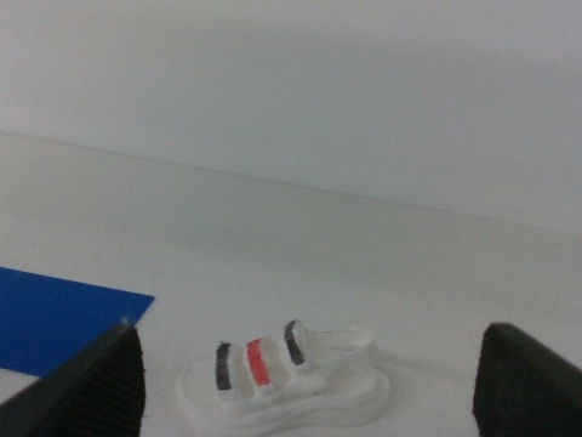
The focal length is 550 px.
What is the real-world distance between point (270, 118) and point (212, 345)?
0.322 meters

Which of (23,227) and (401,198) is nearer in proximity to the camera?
(23,227)

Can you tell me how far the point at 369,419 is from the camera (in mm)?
332

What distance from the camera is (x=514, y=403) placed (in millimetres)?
103

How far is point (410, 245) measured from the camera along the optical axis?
558mm

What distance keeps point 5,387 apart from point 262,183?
0.388m

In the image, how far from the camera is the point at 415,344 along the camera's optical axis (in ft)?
1.360

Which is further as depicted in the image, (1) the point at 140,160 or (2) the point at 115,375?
(1) the point at 140,160

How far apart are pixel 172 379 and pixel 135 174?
0.349m

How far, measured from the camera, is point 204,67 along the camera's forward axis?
2.037ft

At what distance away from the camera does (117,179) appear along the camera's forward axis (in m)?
0.622

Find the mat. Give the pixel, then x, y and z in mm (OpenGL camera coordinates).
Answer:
(9,312), at (-203, -68, -389)

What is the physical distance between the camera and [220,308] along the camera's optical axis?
1.389 ft

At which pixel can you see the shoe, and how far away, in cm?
(281, 379), 30.6 cm

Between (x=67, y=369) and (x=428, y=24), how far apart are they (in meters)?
0.545

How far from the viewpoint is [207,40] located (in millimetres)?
607

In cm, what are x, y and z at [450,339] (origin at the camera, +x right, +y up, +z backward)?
(12.2, -9.2, -42.4)

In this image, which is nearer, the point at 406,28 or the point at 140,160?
the point at 406,28

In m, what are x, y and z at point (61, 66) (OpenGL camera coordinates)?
(-0.277, 0.183, -0.656)
